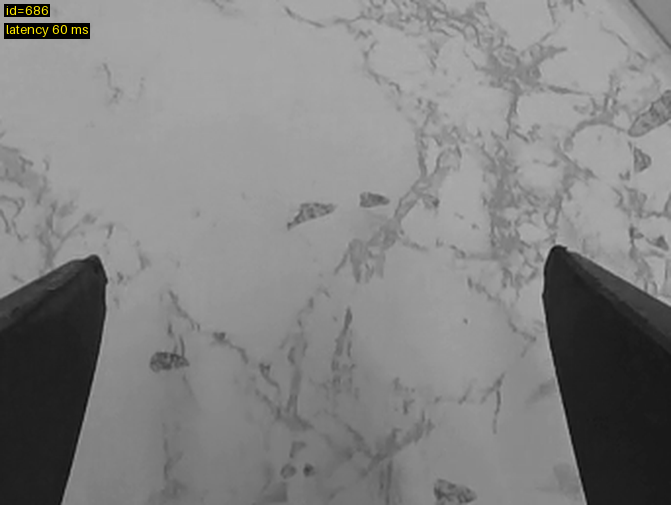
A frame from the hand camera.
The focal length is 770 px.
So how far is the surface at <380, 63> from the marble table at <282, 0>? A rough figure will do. Approximately 46 mm
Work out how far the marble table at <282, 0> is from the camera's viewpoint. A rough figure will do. Approximately 281 mm
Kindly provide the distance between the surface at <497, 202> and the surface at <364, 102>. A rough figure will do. Approximately 57 mm
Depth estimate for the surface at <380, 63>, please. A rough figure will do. Approximately 269 mm
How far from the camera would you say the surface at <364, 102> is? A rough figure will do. Approximately 262 mm
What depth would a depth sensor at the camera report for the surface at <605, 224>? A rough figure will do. Approximately 244 mm
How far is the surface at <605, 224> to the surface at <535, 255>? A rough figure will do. Approximately 27 mm
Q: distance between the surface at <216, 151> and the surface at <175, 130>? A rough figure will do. Approximately 17 mm
